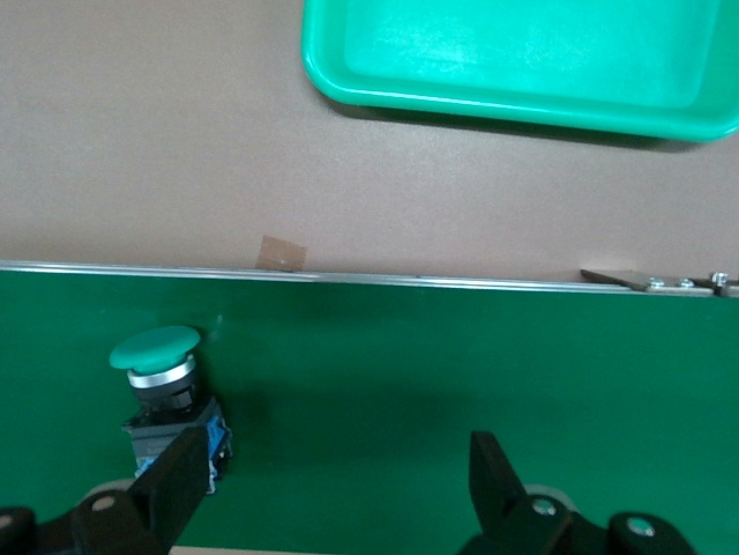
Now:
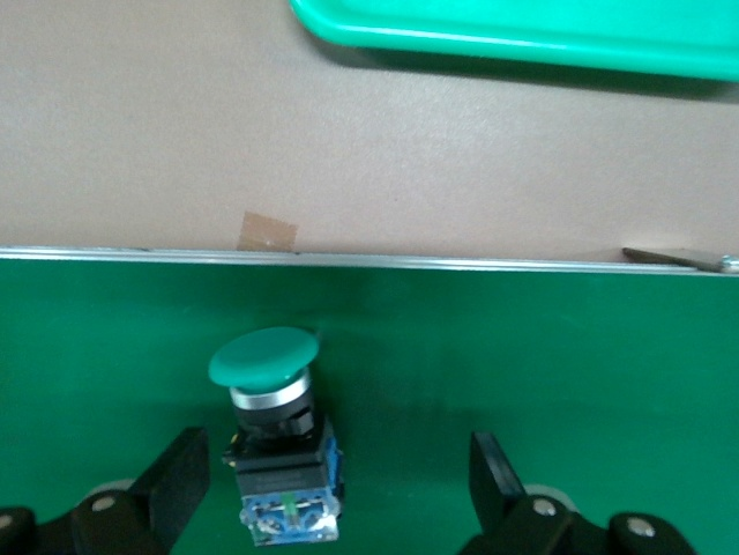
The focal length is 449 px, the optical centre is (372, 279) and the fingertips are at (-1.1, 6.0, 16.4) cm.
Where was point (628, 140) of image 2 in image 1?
[583, 181]
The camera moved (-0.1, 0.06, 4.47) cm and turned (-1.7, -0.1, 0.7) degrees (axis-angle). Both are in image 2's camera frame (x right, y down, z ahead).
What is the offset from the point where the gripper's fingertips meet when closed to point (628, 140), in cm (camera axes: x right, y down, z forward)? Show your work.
Match in image 1: (583, 181)
Lens distortion: small
Without the rotation = (583, 181) rotated by (1.7, 0.1, -0.7) degrees = (584, 164)
Parallax in x = 584 - 628 = -44 px
Pixels from centre = 584 - 372 = 212 px
Depth = (focal length * move right - pixels from centre * move ahead) / parallax = (449 * (-0.1) - 212 * 4.47) / (-44) = (-44.9 - 947.64) / (-44) = -992.54 / (-44) = 22.6 cm
Right of the camera ≈ 13.1 cm
Down from the camera ≈ -7.1 cm
From the fingertips = (right, down, depth) - fingertips = (13.1, -7.1, 22.6) - (-1.1, 6.0, 16.4) = (14.2, -13.1, 6.2) cm
Between the fingers? no
